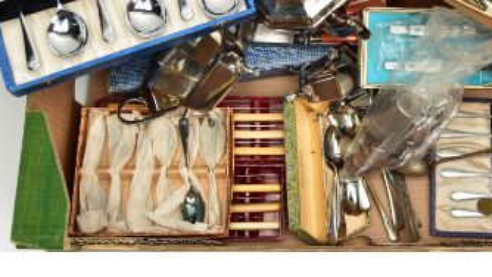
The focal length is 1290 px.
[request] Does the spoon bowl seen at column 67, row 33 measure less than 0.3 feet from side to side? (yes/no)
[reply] Yes
